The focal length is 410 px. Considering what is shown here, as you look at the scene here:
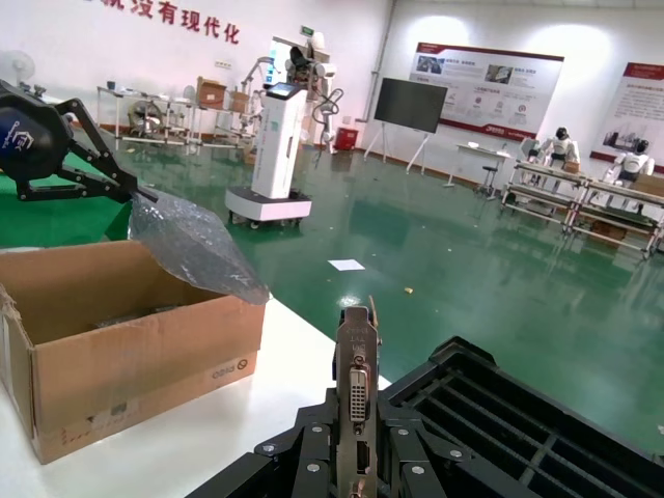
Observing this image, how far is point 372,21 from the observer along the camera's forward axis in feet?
24.947

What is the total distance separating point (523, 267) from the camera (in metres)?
3.913

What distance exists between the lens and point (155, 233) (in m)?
0.418

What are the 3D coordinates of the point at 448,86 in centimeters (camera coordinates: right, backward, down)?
(195.6, -691.4, -282.0)

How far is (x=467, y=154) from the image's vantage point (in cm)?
679.6

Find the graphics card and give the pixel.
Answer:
[355, 363]

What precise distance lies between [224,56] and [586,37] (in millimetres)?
5221

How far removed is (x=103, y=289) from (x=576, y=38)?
709.7 centimetres

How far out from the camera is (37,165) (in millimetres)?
387

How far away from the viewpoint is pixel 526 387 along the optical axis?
544mm

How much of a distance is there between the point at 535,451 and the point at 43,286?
71.5 centimetres

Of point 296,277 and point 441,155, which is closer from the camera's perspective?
point 296,277

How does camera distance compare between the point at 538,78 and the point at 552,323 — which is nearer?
the point at 552,323

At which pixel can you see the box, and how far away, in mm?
[136,343], 496 mm

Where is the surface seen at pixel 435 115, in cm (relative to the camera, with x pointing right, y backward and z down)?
(169.5, -680.6, -228.3)

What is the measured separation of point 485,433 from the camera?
479 mm

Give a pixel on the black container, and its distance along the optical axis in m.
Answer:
[498, 406], 0.538 m

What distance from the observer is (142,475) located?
1.586 ft

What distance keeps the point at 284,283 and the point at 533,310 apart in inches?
73.03

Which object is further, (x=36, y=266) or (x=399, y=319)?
(x=399, y=319)

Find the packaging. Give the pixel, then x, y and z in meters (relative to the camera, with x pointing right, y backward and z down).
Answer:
(192, 244), at (-0.152, -0.437, -0.008)
